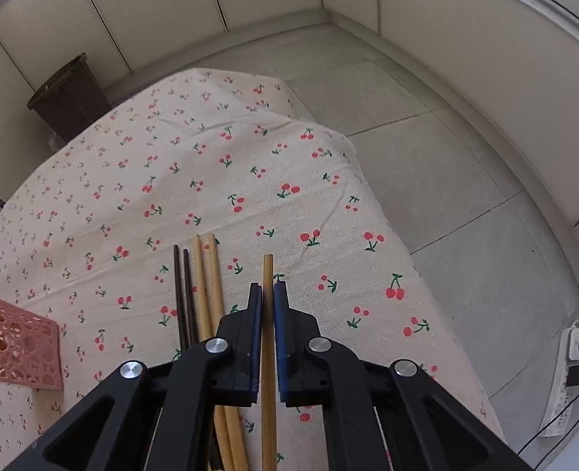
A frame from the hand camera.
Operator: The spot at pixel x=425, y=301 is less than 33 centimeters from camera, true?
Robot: Yep.
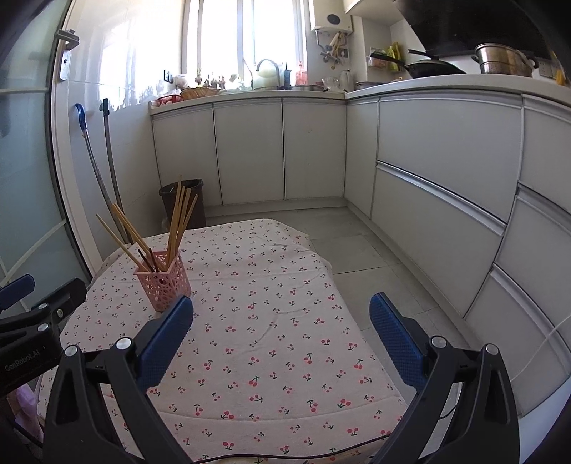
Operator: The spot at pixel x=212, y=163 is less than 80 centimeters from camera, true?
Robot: Nope.
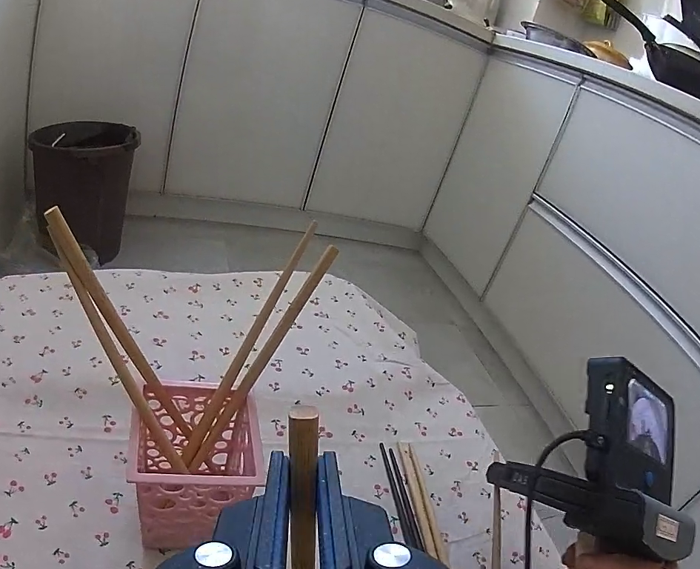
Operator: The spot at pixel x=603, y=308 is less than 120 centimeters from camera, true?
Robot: Yep.
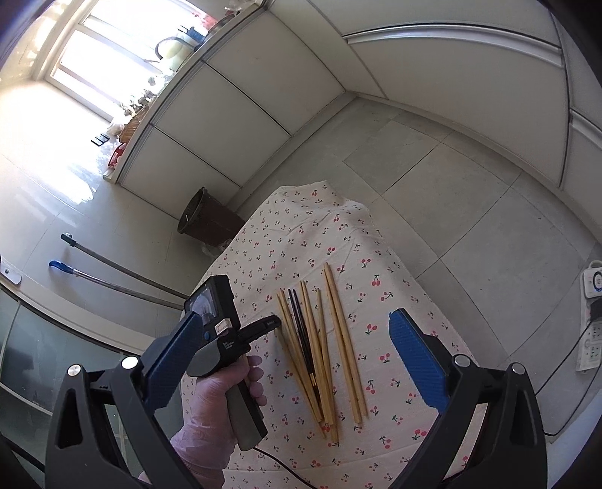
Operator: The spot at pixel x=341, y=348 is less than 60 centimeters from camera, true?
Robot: Yep.
